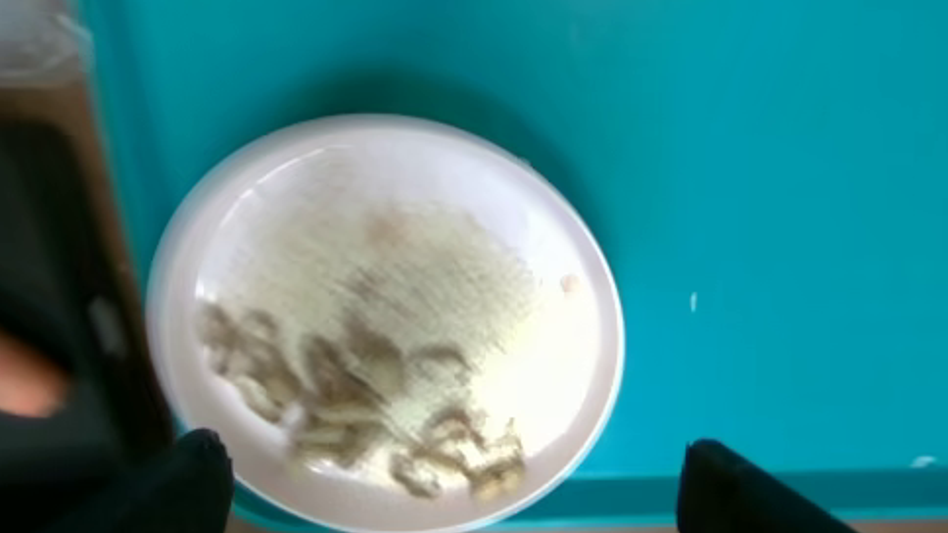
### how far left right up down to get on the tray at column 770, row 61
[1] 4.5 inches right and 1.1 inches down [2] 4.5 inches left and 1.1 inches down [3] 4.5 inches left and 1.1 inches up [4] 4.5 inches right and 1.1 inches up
4

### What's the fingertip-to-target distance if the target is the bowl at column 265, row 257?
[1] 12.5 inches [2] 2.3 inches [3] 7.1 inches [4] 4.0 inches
3

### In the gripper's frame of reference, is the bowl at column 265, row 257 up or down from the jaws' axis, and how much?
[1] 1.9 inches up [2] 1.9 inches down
2

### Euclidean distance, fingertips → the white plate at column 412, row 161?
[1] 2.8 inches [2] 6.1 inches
2

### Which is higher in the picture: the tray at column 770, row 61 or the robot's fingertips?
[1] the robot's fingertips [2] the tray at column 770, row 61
2

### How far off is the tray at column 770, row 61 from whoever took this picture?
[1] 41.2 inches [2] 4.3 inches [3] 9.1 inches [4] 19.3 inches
3

